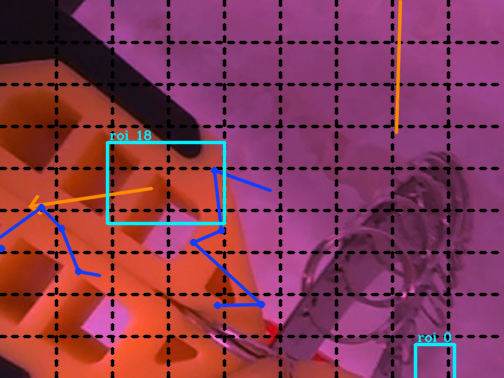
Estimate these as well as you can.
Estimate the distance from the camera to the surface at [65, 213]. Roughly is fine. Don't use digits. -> Ten centimetres.
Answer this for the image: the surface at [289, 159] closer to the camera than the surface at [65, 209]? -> Nope.
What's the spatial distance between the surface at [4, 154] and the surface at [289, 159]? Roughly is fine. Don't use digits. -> Twenty-two centimetres.
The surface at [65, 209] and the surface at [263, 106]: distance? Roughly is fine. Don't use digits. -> Twenty-three centimetres.
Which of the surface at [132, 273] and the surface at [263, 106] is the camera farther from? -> The surface at [263, 106].
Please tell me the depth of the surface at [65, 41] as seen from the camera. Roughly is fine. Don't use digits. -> Ten centimetres.
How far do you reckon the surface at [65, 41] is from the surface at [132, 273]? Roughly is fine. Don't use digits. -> Four centimetres.
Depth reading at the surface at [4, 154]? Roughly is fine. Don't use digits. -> Ten centimetres.
